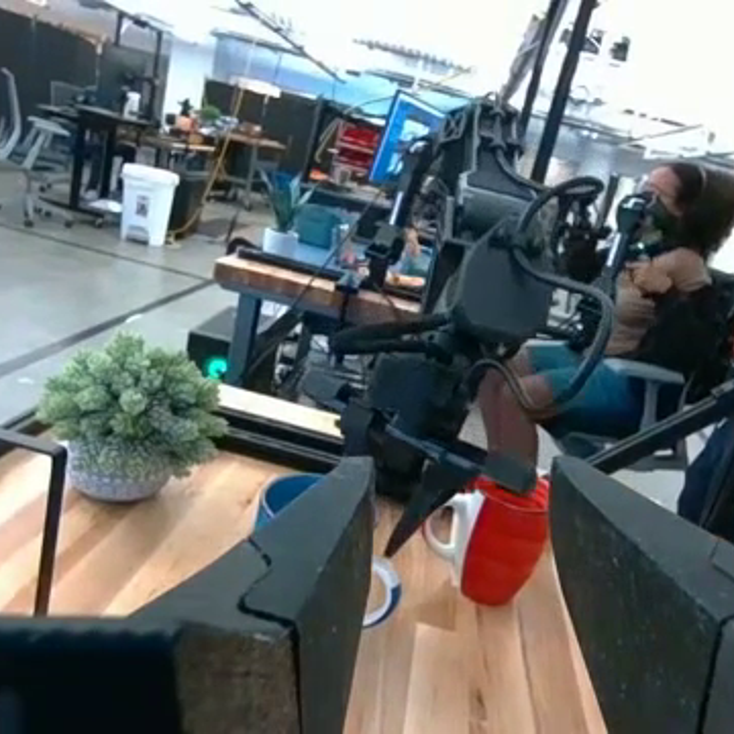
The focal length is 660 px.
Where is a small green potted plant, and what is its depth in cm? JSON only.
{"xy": [131, 398], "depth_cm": 52.9}
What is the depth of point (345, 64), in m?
4.767
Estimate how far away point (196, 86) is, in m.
5.061
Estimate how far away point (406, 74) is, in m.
4.752
